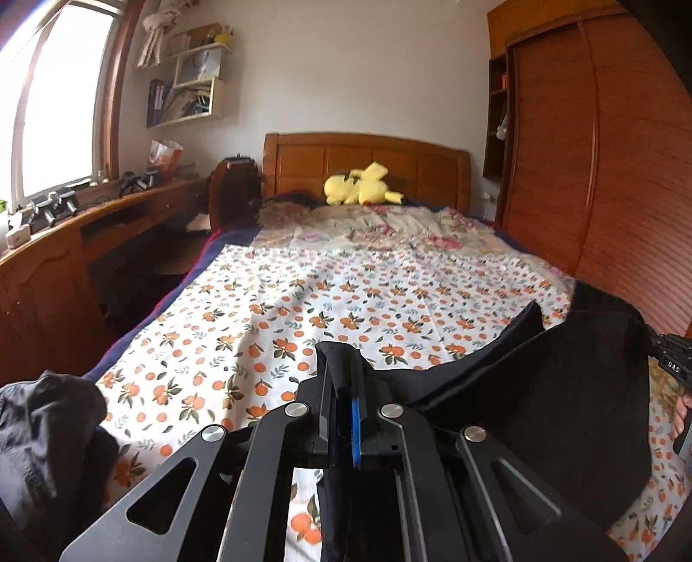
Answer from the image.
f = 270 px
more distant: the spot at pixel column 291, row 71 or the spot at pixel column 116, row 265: The spot at pixel column 291, row 71.
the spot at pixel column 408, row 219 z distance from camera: 1.4 m.
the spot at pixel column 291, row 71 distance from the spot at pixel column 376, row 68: 0.6 m.
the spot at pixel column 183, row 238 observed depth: 1.3 m.
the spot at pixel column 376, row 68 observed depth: 1.4 m.
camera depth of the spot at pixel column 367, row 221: 1.4 m.
